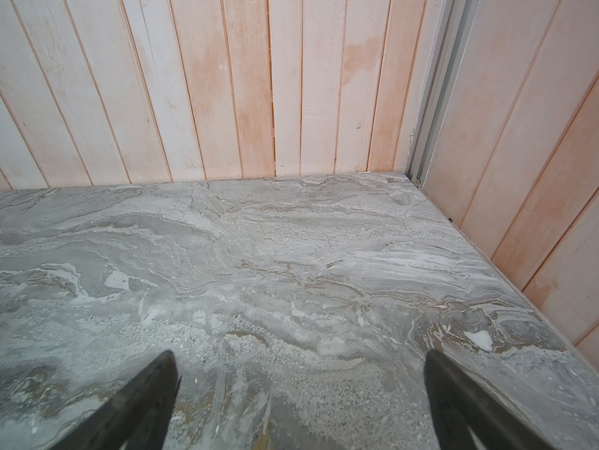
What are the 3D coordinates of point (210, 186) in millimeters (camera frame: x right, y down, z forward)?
(-156, -63, 440)

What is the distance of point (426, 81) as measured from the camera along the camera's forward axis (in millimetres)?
424

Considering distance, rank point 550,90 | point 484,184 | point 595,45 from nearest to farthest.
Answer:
point 595,45 < point 550,90 < point 484,184

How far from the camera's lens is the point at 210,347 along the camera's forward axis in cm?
21.7

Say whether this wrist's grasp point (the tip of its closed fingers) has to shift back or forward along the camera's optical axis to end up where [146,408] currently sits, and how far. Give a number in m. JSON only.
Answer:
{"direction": "back", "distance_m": 0.028}

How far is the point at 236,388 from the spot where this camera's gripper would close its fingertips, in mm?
127

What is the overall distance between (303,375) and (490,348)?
0.528ft

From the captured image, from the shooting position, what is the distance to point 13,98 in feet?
1.338

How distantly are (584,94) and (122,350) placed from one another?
18.97 inches

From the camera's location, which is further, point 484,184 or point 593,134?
point 484,184

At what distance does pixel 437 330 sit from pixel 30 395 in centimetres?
33.0

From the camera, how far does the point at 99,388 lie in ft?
0.636

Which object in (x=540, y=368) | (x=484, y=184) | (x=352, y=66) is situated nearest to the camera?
(x=540, y=368)

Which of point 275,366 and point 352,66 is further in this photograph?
point 352,66

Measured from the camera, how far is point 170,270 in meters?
0.289

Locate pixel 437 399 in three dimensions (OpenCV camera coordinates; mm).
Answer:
(50, 58, 90)

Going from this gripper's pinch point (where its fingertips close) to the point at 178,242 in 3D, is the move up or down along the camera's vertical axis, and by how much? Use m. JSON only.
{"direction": "up", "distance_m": 0.029}

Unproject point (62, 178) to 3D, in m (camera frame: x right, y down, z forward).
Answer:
(-0.451, -0.082, 0.482)

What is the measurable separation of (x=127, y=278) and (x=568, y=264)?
1.545 feet

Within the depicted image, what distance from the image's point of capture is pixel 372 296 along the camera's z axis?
0.257 meters

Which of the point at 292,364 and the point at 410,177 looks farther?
the point at 410,177

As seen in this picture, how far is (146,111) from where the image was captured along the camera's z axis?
1.417 feet

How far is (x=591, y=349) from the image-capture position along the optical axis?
0.236m

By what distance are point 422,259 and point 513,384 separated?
13.1 cm

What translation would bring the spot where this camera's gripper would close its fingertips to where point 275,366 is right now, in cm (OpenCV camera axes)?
(-2.1, 5.7, 10.8)

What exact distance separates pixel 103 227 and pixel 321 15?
1.405ft

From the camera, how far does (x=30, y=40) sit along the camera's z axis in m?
0.374
